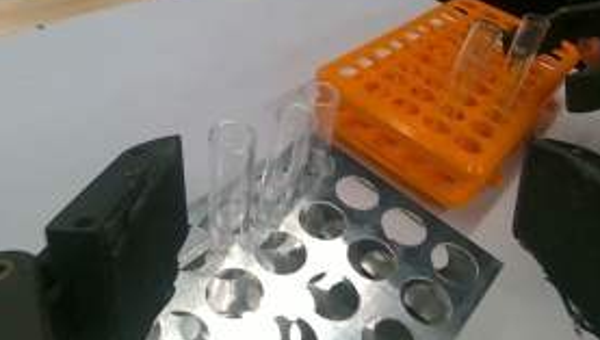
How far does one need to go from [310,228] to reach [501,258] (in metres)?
0.16

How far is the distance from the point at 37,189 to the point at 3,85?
0.10 m

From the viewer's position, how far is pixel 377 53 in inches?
13.66

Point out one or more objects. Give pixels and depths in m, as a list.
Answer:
- metal rack [386,317]: 0.157 m

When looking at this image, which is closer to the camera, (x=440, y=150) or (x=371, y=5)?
(x=440, y=150)

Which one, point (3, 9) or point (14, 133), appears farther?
point (3, 9)

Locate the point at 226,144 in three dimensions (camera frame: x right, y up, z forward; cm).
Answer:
(-2.4, 0.9, 15.3)

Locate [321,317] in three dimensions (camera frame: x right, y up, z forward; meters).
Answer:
(0.007, -0.047, 0.153)

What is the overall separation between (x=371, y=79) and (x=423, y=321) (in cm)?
18.5

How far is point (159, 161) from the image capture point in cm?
8.7

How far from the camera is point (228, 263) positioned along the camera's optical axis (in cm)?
16.0

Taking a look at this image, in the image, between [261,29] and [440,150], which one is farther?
[261,29]

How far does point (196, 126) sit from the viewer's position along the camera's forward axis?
0.32 metres

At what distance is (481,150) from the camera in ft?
0.92

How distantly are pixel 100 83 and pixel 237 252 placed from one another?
0.726ft

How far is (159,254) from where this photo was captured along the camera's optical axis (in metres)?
0.08

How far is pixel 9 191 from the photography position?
0.25 meters

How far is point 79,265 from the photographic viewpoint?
67mm
